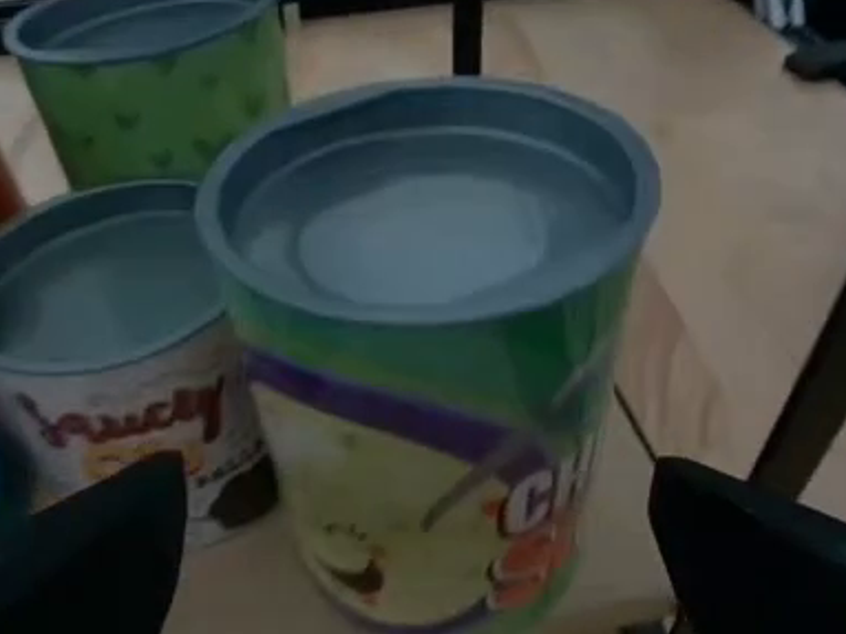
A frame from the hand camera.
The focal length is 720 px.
[request] How wide is the larger can located at (427,210), for grasping purposes in cm? Just the number.
[reply] 5.9
[request] How long is the larger can located at (427,210), as best you can tell in cm? Just the number.
[reply] 10.3
[request] Of the larger can located at (427,210) and the small can located at (85,323), which sits deeper in the scene?
[reply] small can
[request] distance from camera to the bluish-grey lid located at (153,12) in cm? Just the number.
[reply] 18.1
